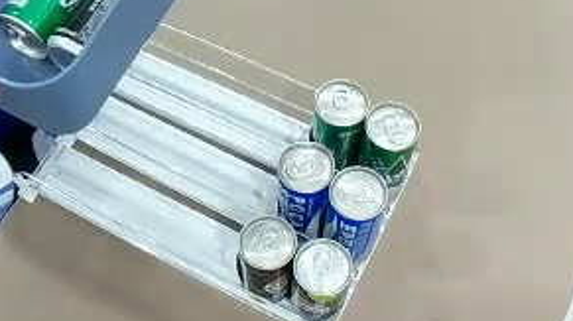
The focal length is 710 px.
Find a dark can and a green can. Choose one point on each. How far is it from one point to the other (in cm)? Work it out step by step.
Dark can: pixel (268, 243), depth ~ 61.4 cm
Green can: pixel (390, 134), depth ~ 63.6 cm
Gap across the image ~ 14.8 cm
Depth gap = 63.6 - 61.4 = 2.2 cm
Straight-line distance = sqrt(gap across the image**2 + depth gap**2) = sqrt(14.8**2 + 2.2**2) = 15.0 cm
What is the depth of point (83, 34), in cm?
54.1
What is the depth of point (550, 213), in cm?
73.4
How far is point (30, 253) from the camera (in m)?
0.76
